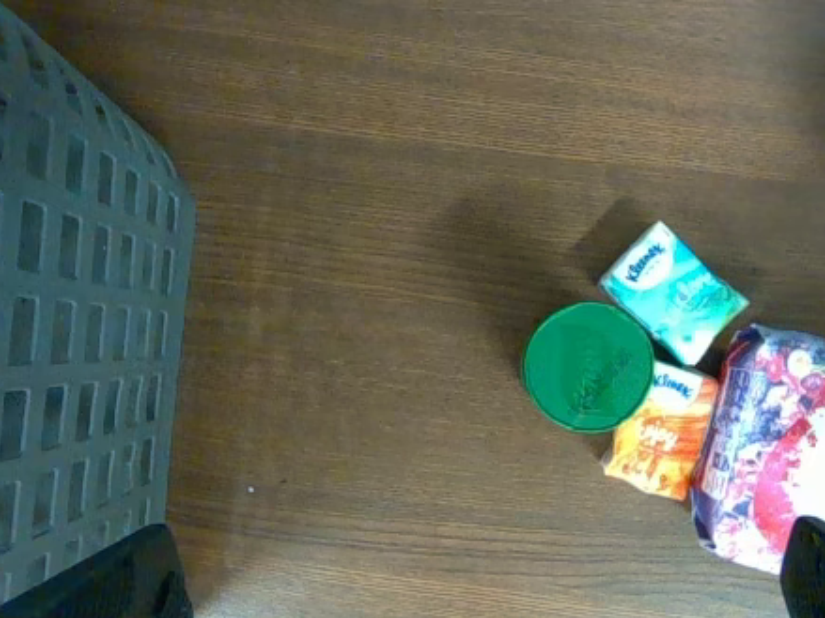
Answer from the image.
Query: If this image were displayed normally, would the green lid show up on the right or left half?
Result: right
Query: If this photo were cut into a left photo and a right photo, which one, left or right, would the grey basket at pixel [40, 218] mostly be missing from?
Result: right
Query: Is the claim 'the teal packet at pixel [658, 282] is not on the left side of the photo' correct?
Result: yes
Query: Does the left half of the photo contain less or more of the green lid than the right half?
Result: less
